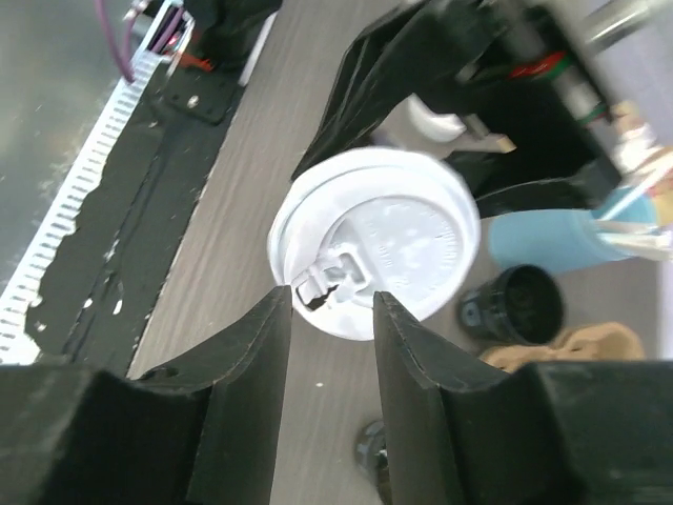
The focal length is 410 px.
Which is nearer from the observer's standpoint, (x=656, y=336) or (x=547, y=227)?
(x=547, y=227)

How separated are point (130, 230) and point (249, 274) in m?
0.131

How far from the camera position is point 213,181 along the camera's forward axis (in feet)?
1.539

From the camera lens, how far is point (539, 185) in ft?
0.564

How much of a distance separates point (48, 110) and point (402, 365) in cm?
50.2

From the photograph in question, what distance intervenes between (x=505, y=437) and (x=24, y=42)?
0.587m

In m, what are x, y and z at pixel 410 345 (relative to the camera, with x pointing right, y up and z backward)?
(0.016, -0.021, -0.092)

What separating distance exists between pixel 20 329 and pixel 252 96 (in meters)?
0.351

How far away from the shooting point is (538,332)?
18.10 inches

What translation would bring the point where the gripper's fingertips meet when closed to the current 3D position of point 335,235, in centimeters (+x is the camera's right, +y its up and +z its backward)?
(0.2, 2.5, -1.8)

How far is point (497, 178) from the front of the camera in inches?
7.50

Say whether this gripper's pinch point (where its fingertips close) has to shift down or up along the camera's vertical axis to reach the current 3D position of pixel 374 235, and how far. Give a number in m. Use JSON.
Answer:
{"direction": "up", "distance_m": 0.025}

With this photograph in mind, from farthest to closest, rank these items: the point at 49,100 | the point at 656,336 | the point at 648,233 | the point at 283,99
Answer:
the point at 656,336 → the point at 283,99 → the point at 49,100 → the point at 648,233

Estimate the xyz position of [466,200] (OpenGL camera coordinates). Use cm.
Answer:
(5.2, 2.1, -16.7)

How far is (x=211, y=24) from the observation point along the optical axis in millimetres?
406

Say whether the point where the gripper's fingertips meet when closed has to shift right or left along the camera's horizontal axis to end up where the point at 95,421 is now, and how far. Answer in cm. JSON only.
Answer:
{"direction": "left", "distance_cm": 1.8}

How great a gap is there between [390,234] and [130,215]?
1.177 feet

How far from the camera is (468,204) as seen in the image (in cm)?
16.8

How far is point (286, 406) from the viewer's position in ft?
1.428

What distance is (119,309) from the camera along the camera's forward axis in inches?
16.04

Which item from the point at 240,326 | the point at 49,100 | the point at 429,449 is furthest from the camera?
the point at 49,100

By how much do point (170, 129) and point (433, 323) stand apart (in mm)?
387

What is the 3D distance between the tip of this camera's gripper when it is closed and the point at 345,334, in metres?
0.043

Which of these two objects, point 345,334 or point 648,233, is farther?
point 648,233

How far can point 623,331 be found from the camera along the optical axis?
49.5cm

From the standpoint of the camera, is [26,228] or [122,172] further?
[122,172]

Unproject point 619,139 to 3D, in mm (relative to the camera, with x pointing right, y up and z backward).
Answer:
(111, 44, -161)
